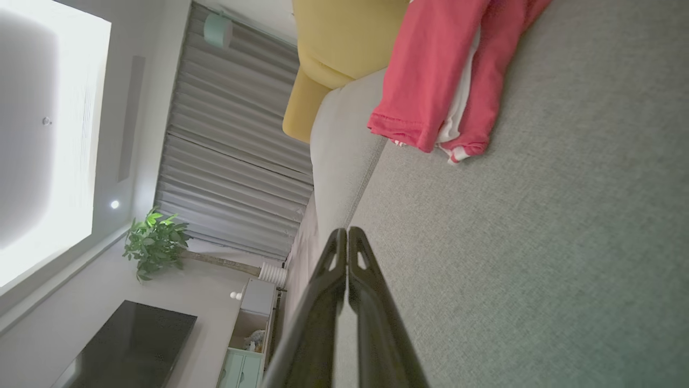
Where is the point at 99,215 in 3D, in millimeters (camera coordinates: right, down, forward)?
(-2907, 2, 3062)

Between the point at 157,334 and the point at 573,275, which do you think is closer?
the point at 573,275

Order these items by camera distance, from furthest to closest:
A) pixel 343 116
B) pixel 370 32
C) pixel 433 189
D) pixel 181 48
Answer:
pixel 181 48 → pixel 343 116 → pixel 370 32 → pixel 433 189

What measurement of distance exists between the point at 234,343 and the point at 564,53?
3114 millimetres

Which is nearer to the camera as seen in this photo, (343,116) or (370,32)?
(370,32)

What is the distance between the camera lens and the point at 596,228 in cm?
11.7

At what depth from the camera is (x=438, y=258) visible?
20.2cm

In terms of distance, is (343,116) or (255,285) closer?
(343,116)

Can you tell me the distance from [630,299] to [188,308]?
340.2 cm

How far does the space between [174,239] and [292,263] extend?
4.681 ft

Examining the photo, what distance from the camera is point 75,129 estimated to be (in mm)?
2432

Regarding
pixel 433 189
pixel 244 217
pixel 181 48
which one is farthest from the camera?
pixel 244 217

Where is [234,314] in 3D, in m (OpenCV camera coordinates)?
(-1.239, 1.112, 2.962)

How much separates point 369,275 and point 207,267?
12.793ft

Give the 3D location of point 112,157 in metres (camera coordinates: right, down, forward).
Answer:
(-2.668, -0.667, 2.973)

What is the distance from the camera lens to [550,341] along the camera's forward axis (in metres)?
0.122

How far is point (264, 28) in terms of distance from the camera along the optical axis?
9.427ft

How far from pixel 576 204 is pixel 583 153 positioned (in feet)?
0.088

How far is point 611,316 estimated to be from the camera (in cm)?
10.4

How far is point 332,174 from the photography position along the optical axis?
0.789 metres

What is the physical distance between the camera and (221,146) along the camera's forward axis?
3.534 m

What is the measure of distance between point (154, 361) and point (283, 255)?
225.9 cm

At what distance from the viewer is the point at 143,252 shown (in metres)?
2.947
